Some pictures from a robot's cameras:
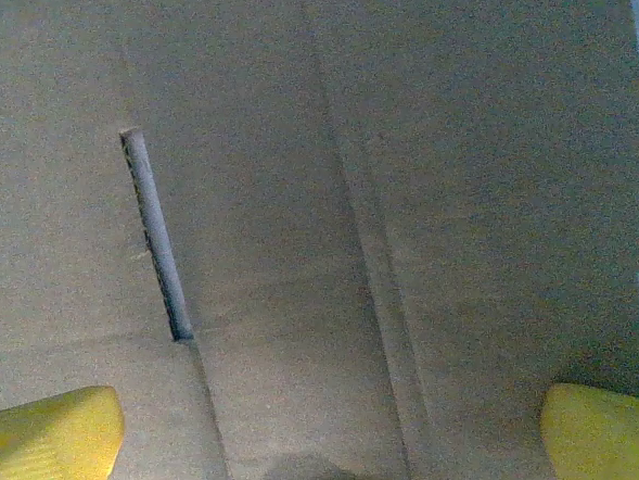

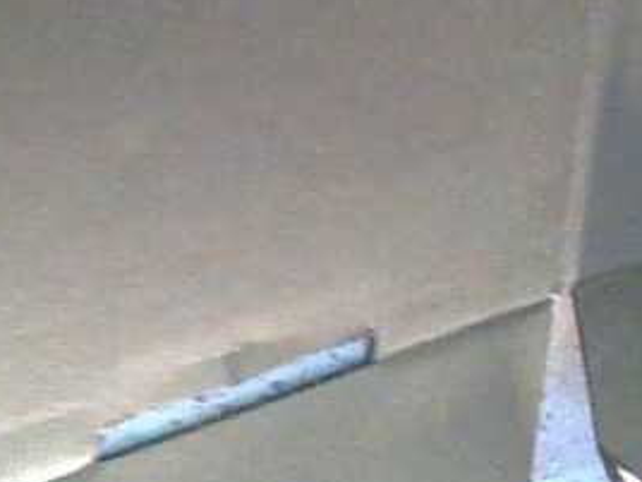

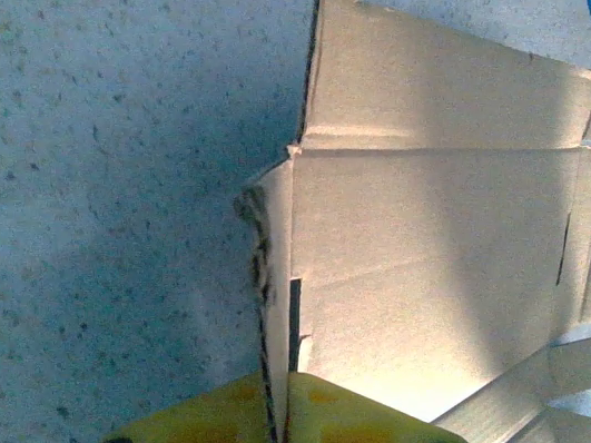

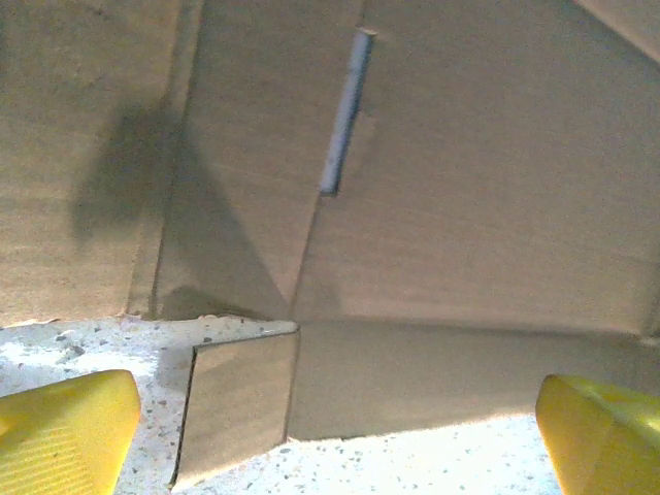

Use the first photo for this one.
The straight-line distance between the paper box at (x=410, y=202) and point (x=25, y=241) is 11.6 cm.
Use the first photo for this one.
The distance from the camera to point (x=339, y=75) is 9.8 cm.
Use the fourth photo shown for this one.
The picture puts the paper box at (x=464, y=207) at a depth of 17.8 cm.
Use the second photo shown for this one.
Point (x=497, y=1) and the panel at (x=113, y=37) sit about 7.5 cm from each other.
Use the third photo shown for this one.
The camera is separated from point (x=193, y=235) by 18.5 cm.
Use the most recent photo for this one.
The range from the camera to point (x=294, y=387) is 16.3 cm.
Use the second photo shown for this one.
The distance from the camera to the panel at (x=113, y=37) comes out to 12.9 cm.
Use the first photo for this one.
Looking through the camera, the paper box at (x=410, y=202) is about 9.3 cm away.
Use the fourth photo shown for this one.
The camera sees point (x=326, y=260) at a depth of 15.4 cm.
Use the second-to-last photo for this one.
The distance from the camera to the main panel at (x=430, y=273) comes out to 20.0 cm.
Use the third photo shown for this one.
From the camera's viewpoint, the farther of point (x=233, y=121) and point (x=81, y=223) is point (x=233, y=121).
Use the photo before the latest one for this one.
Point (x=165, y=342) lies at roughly 17.1 cm from the camera.
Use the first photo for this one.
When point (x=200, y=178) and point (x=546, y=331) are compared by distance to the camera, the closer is point (x=546, y=331).
